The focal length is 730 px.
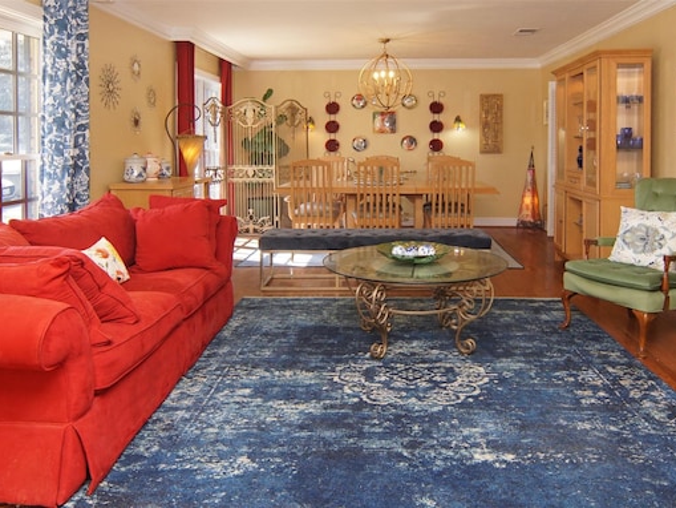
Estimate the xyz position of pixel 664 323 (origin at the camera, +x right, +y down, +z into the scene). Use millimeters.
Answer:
(2291, 489, 5066)

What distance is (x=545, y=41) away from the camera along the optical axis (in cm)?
872

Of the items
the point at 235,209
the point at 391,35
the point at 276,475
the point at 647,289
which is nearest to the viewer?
the point at 276,475

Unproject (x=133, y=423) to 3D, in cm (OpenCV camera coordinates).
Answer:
(-85, 70, 305)

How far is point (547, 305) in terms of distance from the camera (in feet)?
18.3

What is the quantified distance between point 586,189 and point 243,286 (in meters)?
3.24

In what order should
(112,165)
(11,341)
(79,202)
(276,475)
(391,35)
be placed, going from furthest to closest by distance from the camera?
(391,35), (112,165), (79,202), (276,475), (11,341)

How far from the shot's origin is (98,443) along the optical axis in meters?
2.69

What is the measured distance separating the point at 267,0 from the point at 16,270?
4.35 m

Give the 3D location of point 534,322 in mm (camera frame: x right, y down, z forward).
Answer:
(1363, 474, 5029)

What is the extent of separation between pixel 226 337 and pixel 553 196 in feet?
20.5

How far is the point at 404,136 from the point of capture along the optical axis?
425 inches

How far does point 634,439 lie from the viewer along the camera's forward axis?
9.94 feet

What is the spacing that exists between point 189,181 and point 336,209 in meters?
1.48

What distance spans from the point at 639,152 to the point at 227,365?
4046 mm

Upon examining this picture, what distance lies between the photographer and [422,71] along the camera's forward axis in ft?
34.9

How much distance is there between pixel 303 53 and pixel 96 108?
4377 mm

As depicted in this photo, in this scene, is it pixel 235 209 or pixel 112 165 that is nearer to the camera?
pixel 112 165

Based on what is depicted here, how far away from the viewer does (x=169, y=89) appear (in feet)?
26.5

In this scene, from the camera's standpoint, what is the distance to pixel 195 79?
8972 mm

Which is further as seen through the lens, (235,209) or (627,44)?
(235,209)

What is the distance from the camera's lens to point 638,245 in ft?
16.0

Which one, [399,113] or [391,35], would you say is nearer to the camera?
[391,35]
